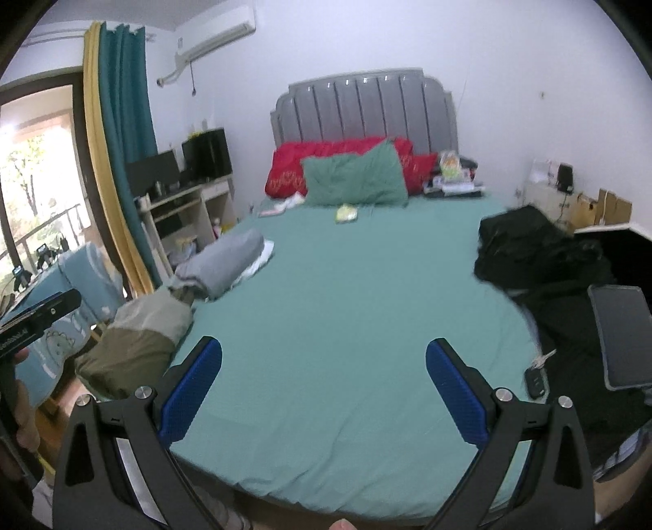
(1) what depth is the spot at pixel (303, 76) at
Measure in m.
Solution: From where the picture was taken, the spot at pixel (303, 76) is about 1.551 meters away.
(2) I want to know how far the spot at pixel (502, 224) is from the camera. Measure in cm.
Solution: From the viewpoint of this photo, the spot at pixel (502, 224) is 60.9 centimeters away.
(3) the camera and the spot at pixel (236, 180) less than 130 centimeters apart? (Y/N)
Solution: N
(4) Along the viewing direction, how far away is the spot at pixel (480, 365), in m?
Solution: From where the picture was taken, the spot at pixel (480, 365) is about 0.358 meters away.
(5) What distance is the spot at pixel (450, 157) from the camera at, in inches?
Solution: The distance between the lens and the spot at pixel (450, 157) is 49.5 inches.
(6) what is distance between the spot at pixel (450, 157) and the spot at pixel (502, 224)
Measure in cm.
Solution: Measured point to point, the spot at pixel (450, 157) and the spot at pixel (502, 224) are 86.9 centimeters apart.
